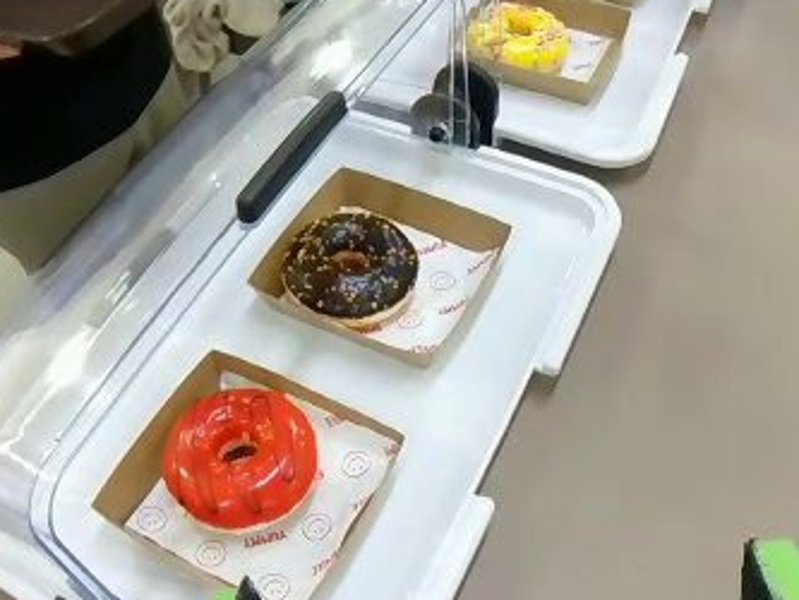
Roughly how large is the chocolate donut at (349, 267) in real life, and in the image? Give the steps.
True size ≈ 9.0 cm
Opposite edges: (294, 241), (411, 291)
Size in the image = √((411 - 294)² + (291 - 241)²) = 127 px
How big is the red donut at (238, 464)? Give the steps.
True size ≈ 8.9 cm
Opposite edges: (164, 460), (315, 460)
Size in the image = 315 - 164 = 151 px
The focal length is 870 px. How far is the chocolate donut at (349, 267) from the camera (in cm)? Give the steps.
Distance = focal length · true size / size in the image = 870 · 9.0 / 127 = 61.7 cm
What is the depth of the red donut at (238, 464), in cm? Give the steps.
Distance = focal length · true size / size in the image = 870 · 8.9 / 151 = 51.3 cm
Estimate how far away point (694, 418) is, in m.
0.55
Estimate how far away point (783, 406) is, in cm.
55.5
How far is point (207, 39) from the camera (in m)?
1.74
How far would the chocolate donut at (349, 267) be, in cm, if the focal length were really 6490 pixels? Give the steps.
Distance = focal length · true size / size in the image = 6490 · 9.0 / 127 = 459.9 cm
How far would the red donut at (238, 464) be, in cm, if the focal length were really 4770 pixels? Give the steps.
Distance = focal length · true size / size in the image = 4770 · 8.9 / 151 = 281.1 cm
